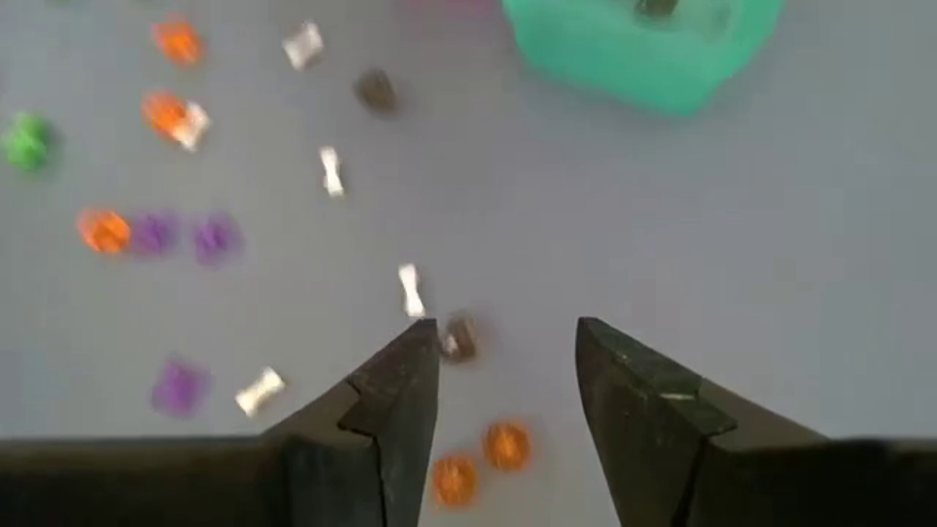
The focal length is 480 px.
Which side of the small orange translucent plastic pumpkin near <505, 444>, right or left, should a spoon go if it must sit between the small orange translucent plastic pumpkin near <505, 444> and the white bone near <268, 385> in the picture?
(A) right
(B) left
(B)
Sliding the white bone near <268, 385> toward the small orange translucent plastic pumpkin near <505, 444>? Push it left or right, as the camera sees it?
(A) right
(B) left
(A)
